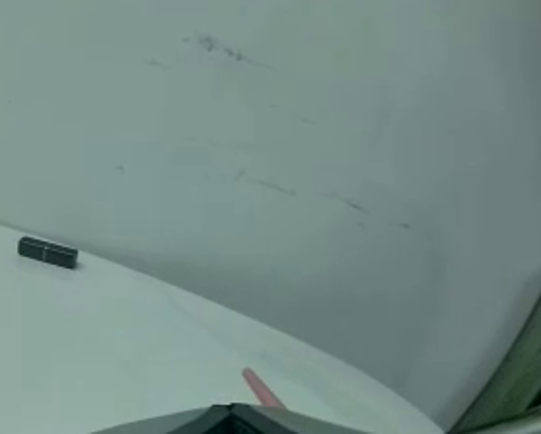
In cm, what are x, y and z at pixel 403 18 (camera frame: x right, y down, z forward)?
(21.3, -31.7, 42.0)

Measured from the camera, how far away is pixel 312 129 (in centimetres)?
42.2

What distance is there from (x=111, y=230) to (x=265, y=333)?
0.255 m

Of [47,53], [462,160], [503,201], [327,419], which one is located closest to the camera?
[327,419]

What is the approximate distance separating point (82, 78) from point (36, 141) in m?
0.106

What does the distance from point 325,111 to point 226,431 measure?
1.364 feet

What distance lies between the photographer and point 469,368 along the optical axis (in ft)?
2.124

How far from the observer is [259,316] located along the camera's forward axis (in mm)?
455

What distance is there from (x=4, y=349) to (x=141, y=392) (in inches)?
4.60

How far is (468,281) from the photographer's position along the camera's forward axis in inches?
22.24

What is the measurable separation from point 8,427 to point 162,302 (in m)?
0.219

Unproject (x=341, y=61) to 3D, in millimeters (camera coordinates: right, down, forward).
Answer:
(105, -227, 411)

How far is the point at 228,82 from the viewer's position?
38.1cm

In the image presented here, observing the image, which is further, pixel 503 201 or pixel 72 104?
pixel 503 201

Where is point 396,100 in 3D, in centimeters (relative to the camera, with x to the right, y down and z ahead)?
(19.6, -18.5, 44.4)

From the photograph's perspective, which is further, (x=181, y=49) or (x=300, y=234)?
(x=300, y=234)

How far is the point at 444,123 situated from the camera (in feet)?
1.556

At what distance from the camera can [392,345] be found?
1.794 ft

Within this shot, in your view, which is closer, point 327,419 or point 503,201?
point 327,419

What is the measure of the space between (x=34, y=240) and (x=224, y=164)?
268 millimetres

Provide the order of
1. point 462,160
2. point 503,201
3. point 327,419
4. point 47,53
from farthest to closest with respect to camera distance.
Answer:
point 503,201 → point 462,160 → point 47,53 → point 327,419

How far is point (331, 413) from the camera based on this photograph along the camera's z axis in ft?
0.782

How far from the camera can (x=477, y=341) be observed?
2.056 ft
